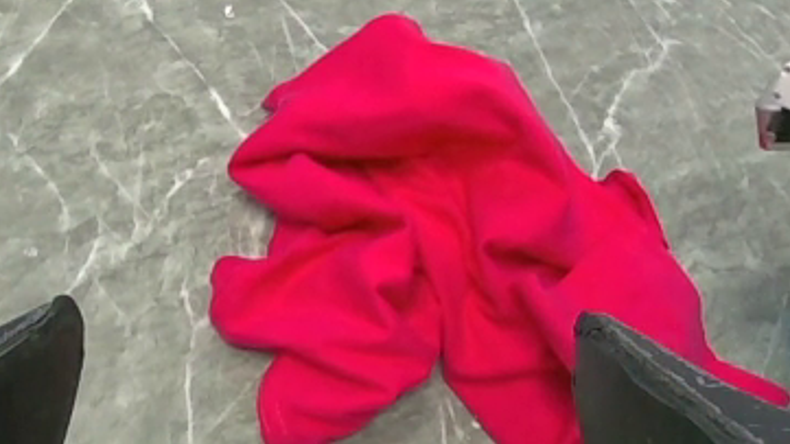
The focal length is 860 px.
### Where does the cloth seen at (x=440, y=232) sit laterally compared with the fingertips? Reply in plain English.
Measured left/right from the fingertips, the cloth sits 0.05 m to the right.

### Tell me how much farther the gripper must advance to line up with the cloth. Reply in plain English.
Ignoring sideways offset, the cloth is ahead of the fingertips along the approach axis by 0.21 m.

